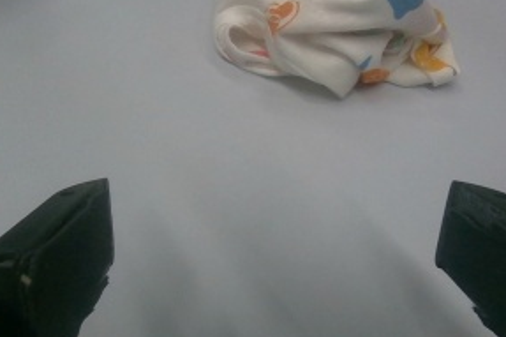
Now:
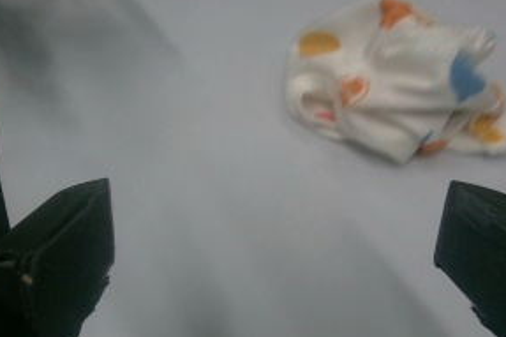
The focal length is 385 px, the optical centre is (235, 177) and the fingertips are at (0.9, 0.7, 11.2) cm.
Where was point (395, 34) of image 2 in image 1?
out of view
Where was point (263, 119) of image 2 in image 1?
[191, 60]
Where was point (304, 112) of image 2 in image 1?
[234, 48]
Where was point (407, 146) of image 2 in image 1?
[347, 76]
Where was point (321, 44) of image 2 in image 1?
out of view
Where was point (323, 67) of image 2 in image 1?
out of view
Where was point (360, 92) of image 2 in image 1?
[290, 15]
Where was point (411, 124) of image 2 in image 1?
[348, 49]
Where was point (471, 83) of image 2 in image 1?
out of view
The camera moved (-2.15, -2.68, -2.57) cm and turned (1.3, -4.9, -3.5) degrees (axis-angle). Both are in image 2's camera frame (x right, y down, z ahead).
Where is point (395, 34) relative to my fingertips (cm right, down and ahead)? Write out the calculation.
In image 1: out of view, so can't triangulate
Depth by eye ≈ 21.9 cm
Right of the camera = (x - centre x) · depth / focal length = (395 - 235) · 21.9 / 385 = 9.1 cm
Down from the camera = (y - centre y) · depth / focal length = (34 - 177) · 21.9 / 385 = -8.1 cm
From the fingertips = (right, down, depth) - fingertips = (9.1, -8.1, 21.9) - (0.9, 0.7, 11.2) = (8.2, -8.8, 10.7) cm
If I closed now, would that point be between the fingertips? no
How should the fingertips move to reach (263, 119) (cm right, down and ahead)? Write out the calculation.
In image 1: (191, 60)
Lens distortion: small
Corrected for the turn = (191, 60) rotated by (-1.3, 4.9, 3.5) degrees = (231, 69)
Parallax in y = 69 - 119 = -50 px
Pixels from centre = 69 - 177 = -108 px
Depth = (focal length · move down - pixels from centre · move ahead) / parallax = (385 · (-2.68) - (-108) · (-2.57)) / (-50) = (-1031.8 - 277.56) / (-50) = -1309.36 / (-50) = 26.2 cm
Right of the camera = (x - centre x) · depth / focal length = (263 - 235) · 26.2 / 385 = 1.9 cm
Down from the camera = (y - centre y) · depth / focal length = (119 - 177) · 26.2 / 385 = -3.9 cm
From the fingertips = (right, down, depth) - fingertips = (1.9, -3.9, 26.2) - (0.9, 0.7, 11.2) = (1.0, -4.6, 15.0) cm
If I closed now, would that point be between the fingertips? no
